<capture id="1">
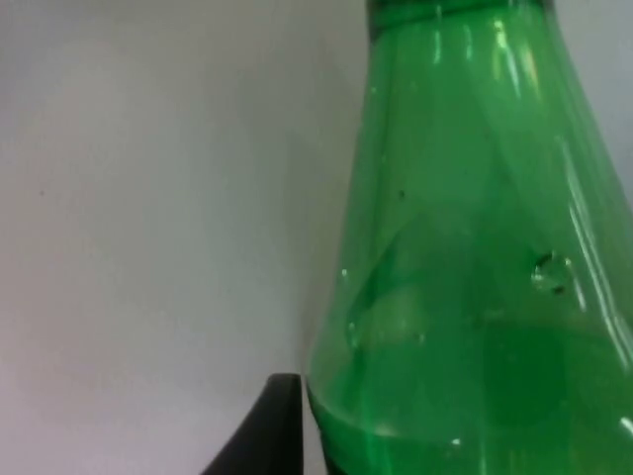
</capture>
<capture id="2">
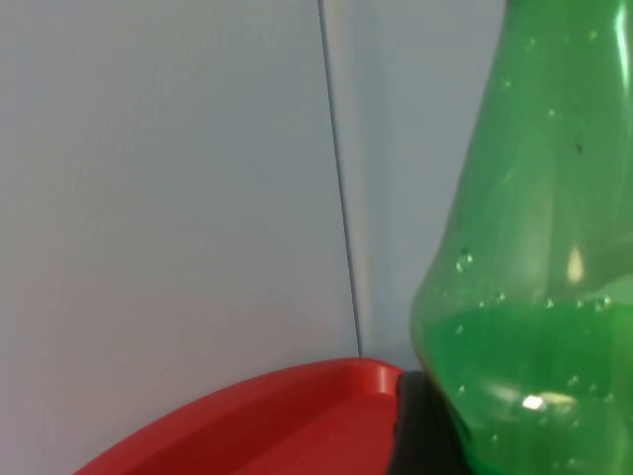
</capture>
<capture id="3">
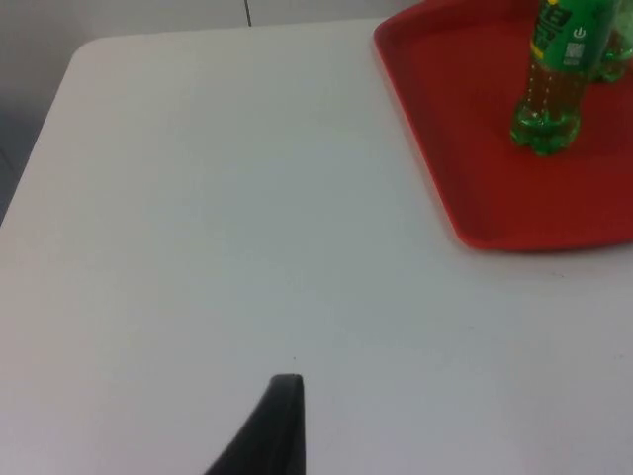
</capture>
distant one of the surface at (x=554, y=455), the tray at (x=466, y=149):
the tray at (x=466, y=149)
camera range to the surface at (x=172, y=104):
64.7 centimetres
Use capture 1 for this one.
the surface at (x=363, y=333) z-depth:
13.3 centimetres
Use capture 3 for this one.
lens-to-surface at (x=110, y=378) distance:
44.1 centimetres
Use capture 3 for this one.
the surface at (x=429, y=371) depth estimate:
42.9 centimetres
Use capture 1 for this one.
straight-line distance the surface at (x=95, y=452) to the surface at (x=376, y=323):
7.0 centimetres
